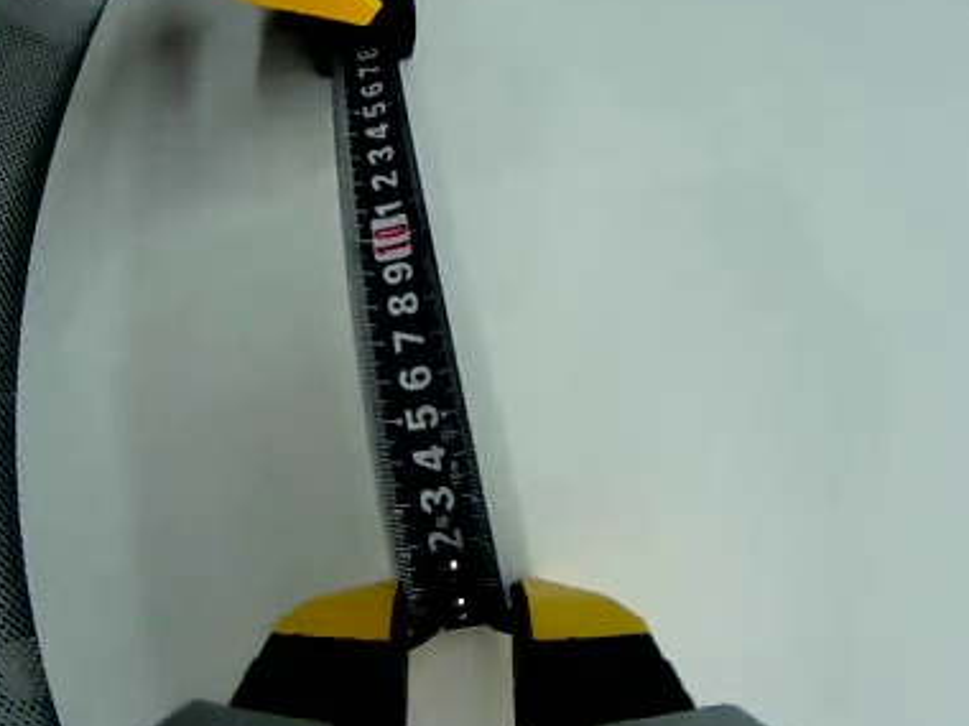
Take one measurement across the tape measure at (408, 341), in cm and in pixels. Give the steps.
True size ≈ 2.3 cm
Opposite edges: (360, 349), (451, 335)
Size in the image = √((451 - 360)² + (349 - 335)²) = 92 px
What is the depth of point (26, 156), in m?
0.201
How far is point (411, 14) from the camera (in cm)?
16.5
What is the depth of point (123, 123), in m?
0.193
